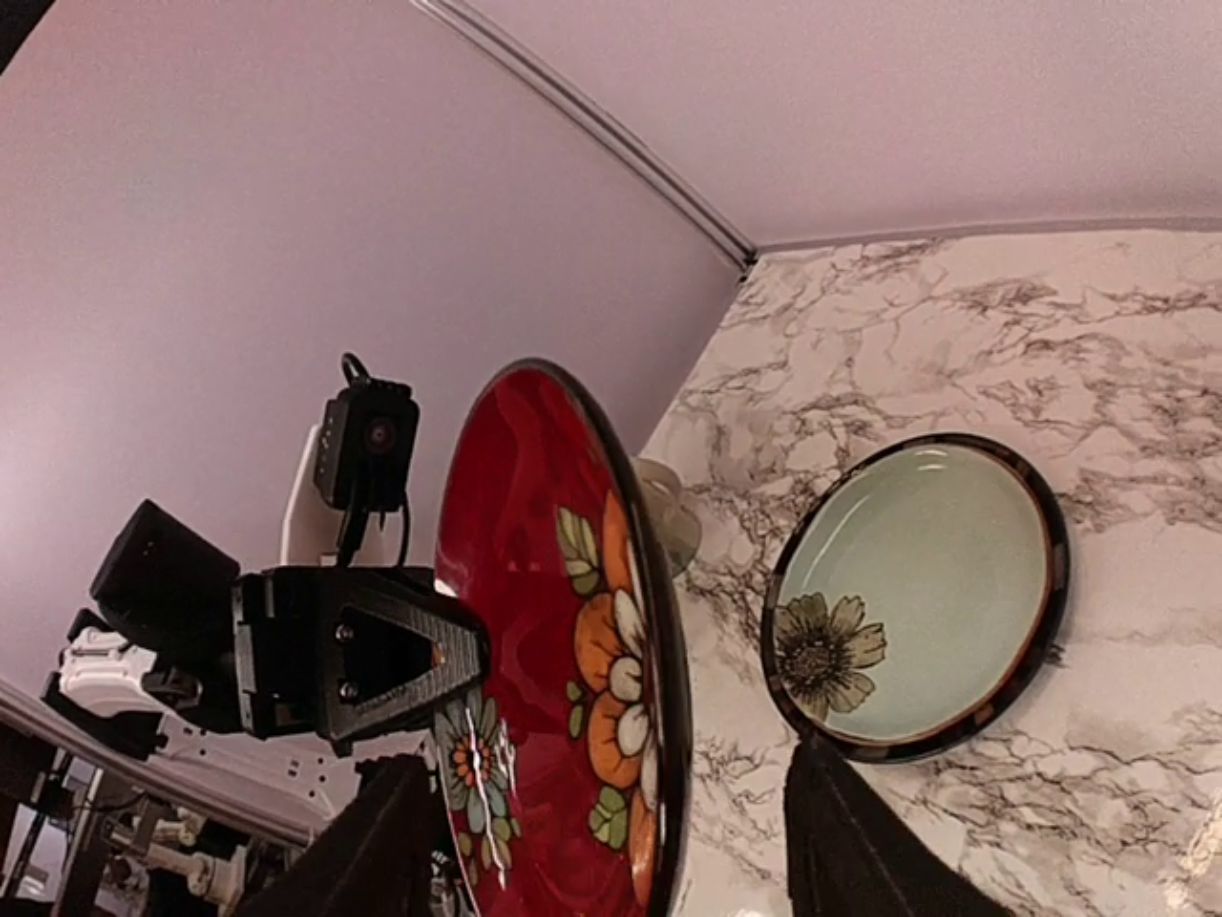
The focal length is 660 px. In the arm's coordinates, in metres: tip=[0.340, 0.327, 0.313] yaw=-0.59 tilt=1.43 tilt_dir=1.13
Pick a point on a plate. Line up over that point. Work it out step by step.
Plate: at (913, 606)
Going straight down, the gripper lands at: (1052, 883)
Offset right in the image: about -0.017 m
Offset up in the image: about 0.189 m
Image right, in the arm's axes = (cos(yaw), sin(yaw)) = (cos(-0.59), sin(-0.59)) = (0.831, -0.556)
Image up, in the arm's axes = (-sin(yaw), cos(yaw)) = (0.556, 0.831)
Move = offset right * image right + offset up * image up = -0.017 * (0.831, -0.556) + 0.189 * (0.556, 0.831) = (0.091, 0.167) m
Target = tip + move = (0.340, 0.327) + (0.091, 0.167) = (0.431, 0.494) m
Length of the move = sqrt(0.091^2 + 0.167^2) = 0.190 m
Lined up before moving (within 0.02 m)? 0.190 >= 0.02, so no
